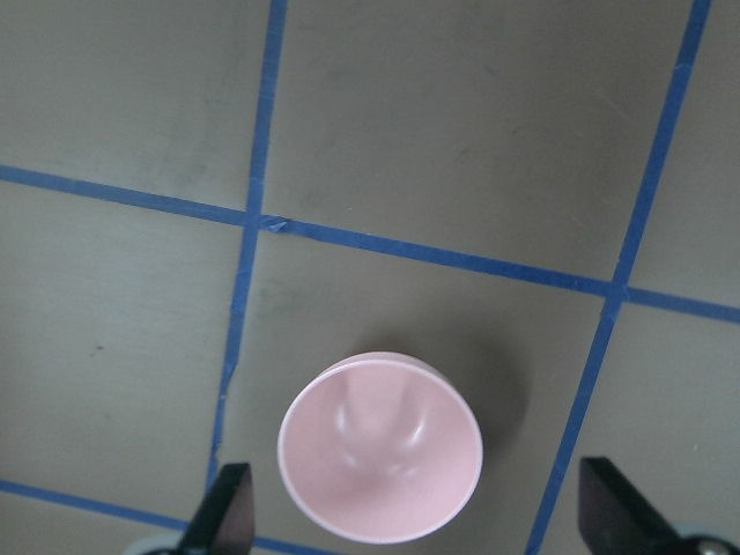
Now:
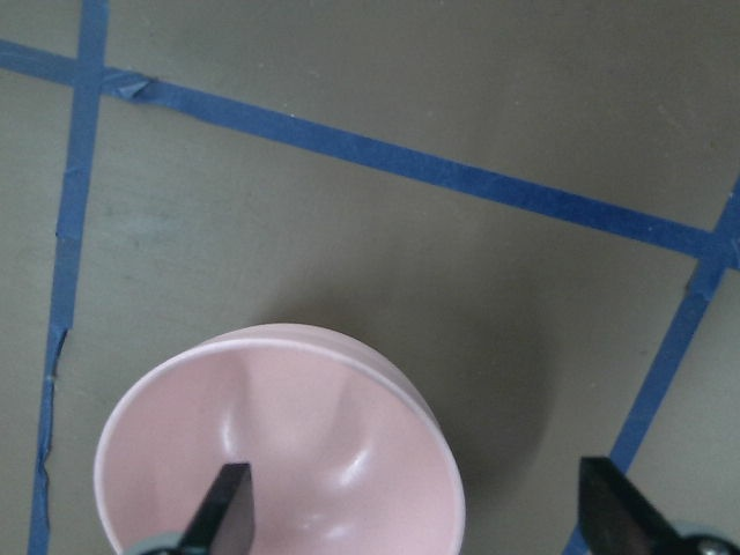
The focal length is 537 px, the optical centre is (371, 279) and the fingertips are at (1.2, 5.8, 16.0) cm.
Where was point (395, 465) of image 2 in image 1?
[440, 431]
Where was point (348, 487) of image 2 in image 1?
[412, 447]
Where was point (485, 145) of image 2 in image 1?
[478, 243]
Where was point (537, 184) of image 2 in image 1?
[509, 262]
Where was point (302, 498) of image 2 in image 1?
[384, 457]
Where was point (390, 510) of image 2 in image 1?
[439, 457]
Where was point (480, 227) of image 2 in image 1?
[479, 288]
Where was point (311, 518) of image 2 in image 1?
[391, 468]
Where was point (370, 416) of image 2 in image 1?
[423, 402]
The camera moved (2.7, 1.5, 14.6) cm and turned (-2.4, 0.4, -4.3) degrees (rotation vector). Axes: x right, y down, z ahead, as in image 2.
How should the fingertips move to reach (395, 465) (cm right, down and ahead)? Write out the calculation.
In image 1: (440, 431)
Lens distortion: small
Corrected for the turn = (440, 431) rotated by (2.4, -0.4, 4.3) degrees = (425, 411)
Parallax in y = 411 − 465 = -54 px
Pixels from centre = 411 − 279 = 132 px
Depth = (focal length × move down − pixels from centre × move ahead) / parallax = (537 × 1.5 − 132 × 14.6) / (-54) = (805.5 − 1927.2) / (-54) = -1121.7 / (-54) = 20.8 cm
Right of the camera = (x − centre x) × depth / focal length = (395 − 371) × 20.8 / 537 = 0.9 cm
Down from the camera = (y − centre y) × depth / focal length = (465 − 279) × 20.8 / 537 = 7.2 cm
From the fingertips = (right, down, depth) − fingertips = (0.9, 7.2, 20.8) − (1.2, 5.8, 16.0) = (-0.3, 1.4, 4.8) cm
Between the fingers? no
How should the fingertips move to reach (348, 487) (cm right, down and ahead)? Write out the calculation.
In image 1: (412, 447)
Lens distortion: small
Corrected for the turn = (412, 447) rotated by (2.4, -0.4, 4.3) degrees = (396, 425)
Parallax in y = 425 − 487 = -62 px
Pixels from centre = 425 − 279 = 146 px
Depth = (focal length × move down − pixels from centre × move ahead) / parallax = (537 × 1.5 − 146 × 14.6) / (-62) = (805.5 − 2131.6) / (-62) = -1326.1 / (-62) = 21.4 cm
Right of the camera = (x − centre x) × depth / focal length = (348 − 371) × 21.4 / 537 = -0.9 cm
Down from the camera = (y − centre y) × depth / focal length = (487 − 279) × 21.4 / 537 = 8.3 cm
From the fingertips = (right, down, depth) − fingertips = (-0.9, 8.3, 21.4) − (1.2, 5.8, 16.0) = (-2.1, 2.5, 5.4) cm
Between the fingers? no
